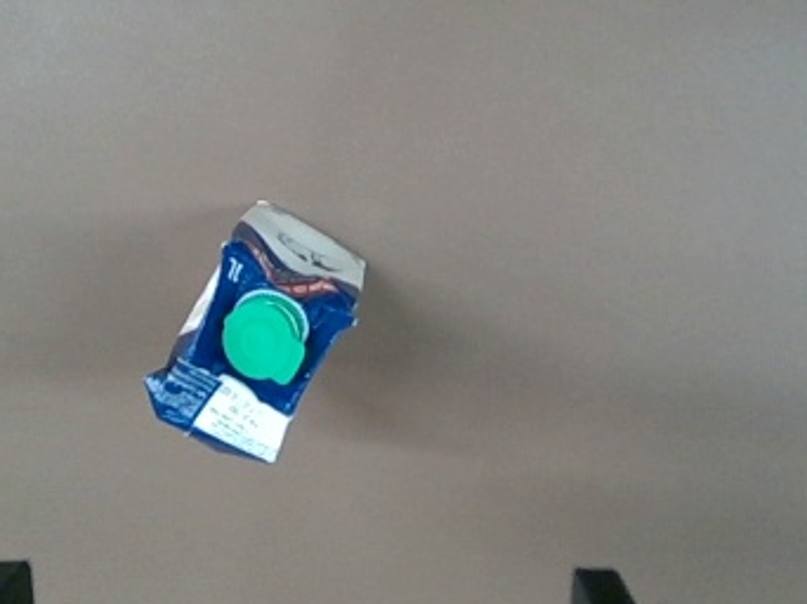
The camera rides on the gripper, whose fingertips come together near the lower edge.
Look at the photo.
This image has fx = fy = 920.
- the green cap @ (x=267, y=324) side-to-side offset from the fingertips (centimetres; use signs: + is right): -2.8
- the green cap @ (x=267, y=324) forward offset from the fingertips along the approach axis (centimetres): 19.7
